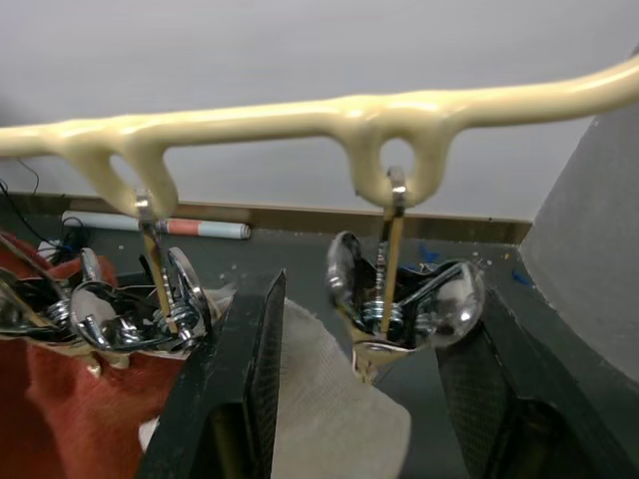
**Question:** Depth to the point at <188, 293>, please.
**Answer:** ~8.0 cm

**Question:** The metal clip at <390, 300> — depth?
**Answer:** ~7.5 cm

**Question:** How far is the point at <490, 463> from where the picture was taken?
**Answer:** ~6.9 cm

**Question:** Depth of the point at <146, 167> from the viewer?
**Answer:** ~6.6 cm

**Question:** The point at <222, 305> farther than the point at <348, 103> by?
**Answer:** ~2.1 cm

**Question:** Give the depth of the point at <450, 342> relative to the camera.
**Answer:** ~7.4 cm

